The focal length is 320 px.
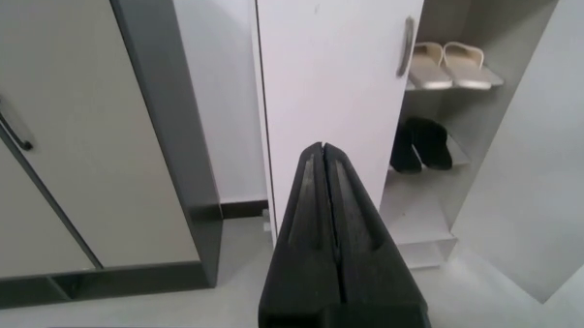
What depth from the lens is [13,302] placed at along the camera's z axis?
85.6 centimetres

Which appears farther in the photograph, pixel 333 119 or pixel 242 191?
pixel 242 191

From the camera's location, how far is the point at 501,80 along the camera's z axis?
608 millimetres

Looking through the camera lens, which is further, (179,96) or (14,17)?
(179,96)

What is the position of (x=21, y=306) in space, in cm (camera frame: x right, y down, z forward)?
(-72.4, 38.2, 86.1)

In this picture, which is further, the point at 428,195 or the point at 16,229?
the point at 428,195

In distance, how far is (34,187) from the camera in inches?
23.74

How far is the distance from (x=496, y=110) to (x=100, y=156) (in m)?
0.76

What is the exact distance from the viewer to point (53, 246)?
2.350 ft

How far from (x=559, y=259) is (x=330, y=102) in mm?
542

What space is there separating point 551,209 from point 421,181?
14.78 inches

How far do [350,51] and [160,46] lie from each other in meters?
0.33

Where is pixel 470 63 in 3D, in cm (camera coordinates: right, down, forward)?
(35.0, -19.8, 62.6)

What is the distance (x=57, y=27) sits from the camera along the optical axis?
0.43 metres

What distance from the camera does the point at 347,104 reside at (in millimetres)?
540

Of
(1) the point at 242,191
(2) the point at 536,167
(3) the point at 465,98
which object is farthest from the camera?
(1) the point at 242,191

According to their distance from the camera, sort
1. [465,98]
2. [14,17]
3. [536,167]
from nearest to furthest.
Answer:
[14,17] → [536,167] → [465,98]

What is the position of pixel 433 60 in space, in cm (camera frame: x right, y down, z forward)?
(28.2, -20.7, 63.7)

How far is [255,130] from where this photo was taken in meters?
0.87

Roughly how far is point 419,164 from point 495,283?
1.476 ft

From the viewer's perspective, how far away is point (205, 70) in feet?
2.49

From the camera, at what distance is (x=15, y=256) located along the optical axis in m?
0.73

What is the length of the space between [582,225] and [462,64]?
359mm
